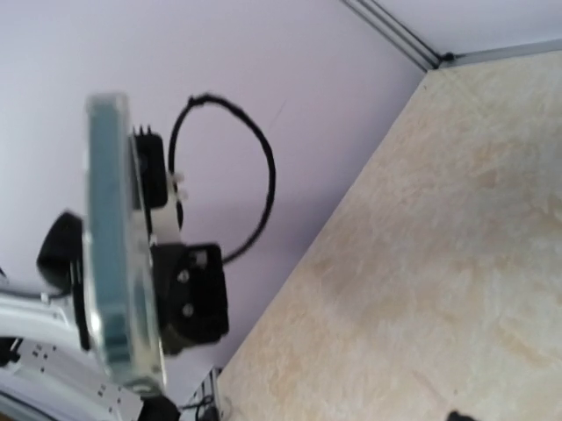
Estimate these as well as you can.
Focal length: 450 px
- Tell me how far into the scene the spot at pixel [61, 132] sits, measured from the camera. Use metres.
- 0.730 metres
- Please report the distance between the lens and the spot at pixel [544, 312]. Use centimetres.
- 32.1 centimetres
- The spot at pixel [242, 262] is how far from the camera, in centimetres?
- 83.8 centimetres
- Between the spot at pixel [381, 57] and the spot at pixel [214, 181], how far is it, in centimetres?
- 39.2 centimetres
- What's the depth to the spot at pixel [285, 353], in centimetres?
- 65.4 centimetres
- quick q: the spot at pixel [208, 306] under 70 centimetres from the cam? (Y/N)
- Y
